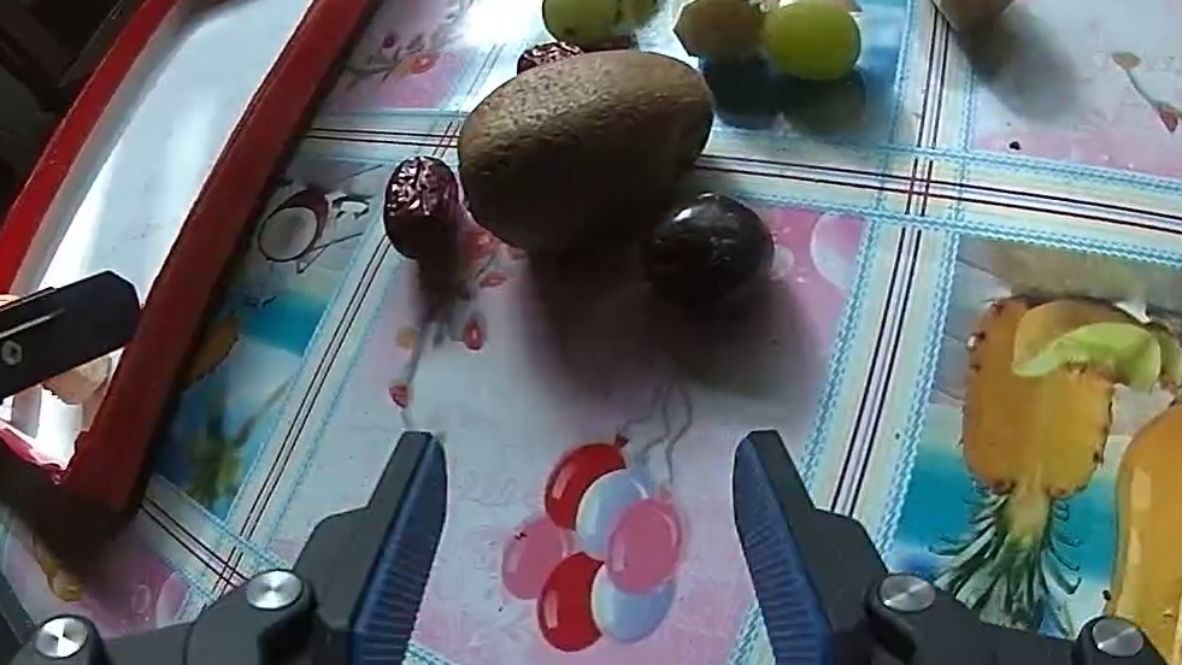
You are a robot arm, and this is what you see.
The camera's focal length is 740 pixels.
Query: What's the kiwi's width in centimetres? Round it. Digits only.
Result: 4
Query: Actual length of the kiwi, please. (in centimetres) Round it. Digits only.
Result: 6
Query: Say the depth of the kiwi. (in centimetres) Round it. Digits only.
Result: 16
